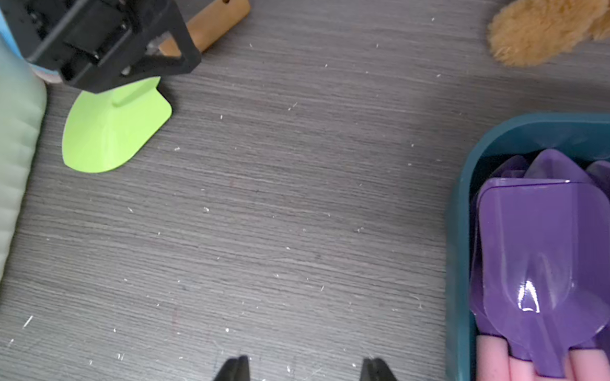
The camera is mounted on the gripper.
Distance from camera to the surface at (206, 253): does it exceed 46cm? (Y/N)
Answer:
N
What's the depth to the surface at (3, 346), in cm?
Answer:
27.3cm
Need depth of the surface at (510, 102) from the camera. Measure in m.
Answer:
0.259m
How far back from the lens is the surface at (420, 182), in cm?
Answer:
25.7cm
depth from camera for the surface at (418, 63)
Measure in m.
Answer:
0.273m
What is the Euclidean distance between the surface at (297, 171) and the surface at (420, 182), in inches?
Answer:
3.6in
